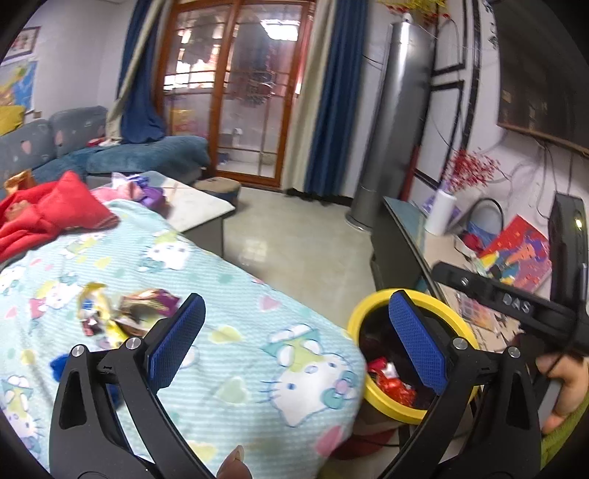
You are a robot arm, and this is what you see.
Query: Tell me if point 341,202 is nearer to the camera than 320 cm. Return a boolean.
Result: True
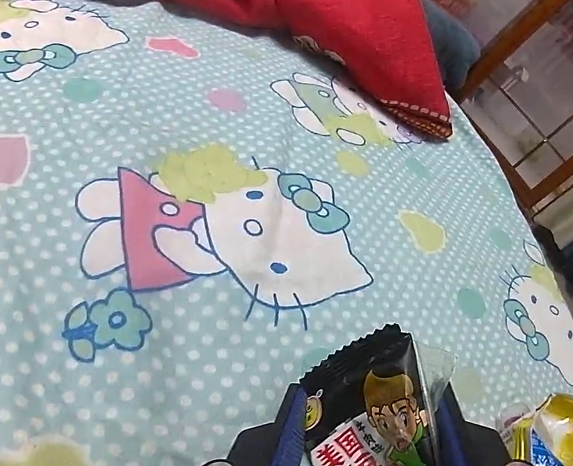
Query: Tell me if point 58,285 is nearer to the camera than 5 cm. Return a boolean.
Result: False
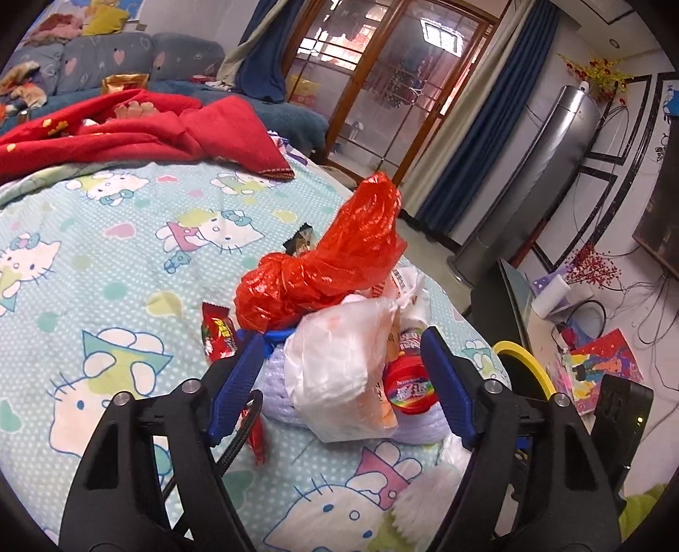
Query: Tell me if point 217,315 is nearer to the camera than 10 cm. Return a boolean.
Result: False
